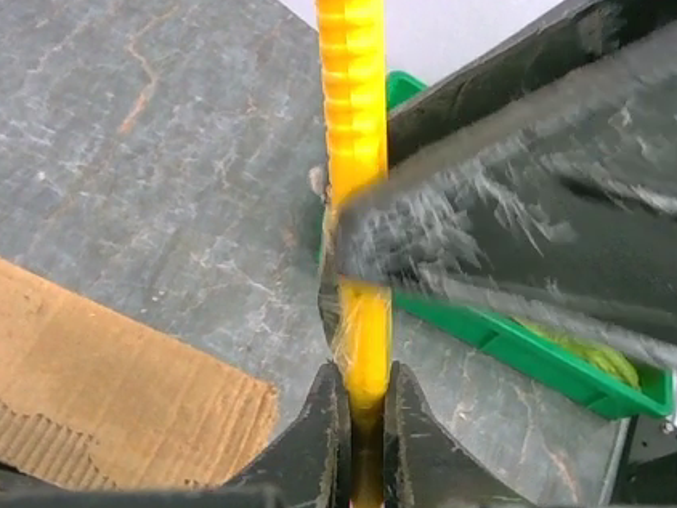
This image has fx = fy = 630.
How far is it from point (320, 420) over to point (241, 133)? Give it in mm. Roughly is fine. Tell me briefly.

About 532 mm.

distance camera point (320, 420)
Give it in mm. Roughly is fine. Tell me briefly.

The depth is 107 mm.

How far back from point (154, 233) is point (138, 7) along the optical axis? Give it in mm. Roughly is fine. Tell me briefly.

Point (138, 7) is 133 mm farther back.

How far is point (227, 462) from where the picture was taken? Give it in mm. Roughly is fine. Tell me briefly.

260 mm, roughly.

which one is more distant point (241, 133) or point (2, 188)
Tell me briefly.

Farther: point (241, 133)

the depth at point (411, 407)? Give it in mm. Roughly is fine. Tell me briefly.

It's roughly 113 mm from the lens.

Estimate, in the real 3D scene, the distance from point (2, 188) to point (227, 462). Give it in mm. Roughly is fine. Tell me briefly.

My estimate is 332 mm.

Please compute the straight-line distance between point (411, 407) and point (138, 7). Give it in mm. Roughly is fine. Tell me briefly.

I'd say 636 mm.

